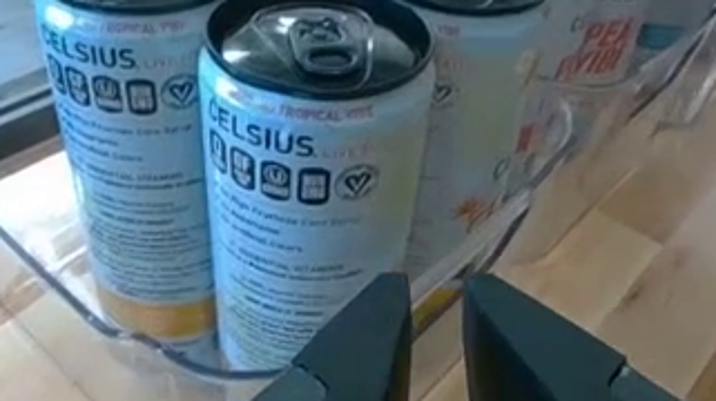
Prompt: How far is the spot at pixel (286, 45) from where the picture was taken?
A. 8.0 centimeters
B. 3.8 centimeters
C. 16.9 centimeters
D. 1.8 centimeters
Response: C

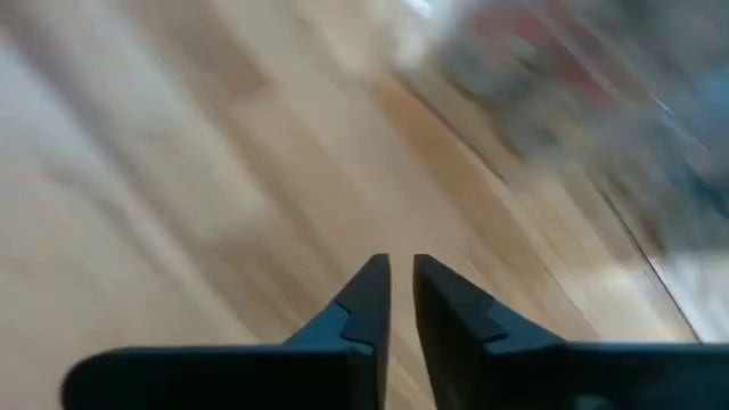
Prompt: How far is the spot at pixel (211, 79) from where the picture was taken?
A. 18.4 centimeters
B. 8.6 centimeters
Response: A

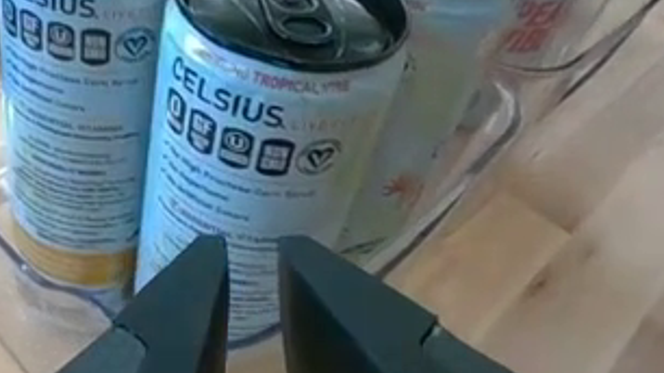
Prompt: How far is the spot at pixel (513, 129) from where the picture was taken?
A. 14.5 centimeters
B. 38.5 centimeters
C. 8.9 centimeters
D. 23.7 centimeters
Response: B

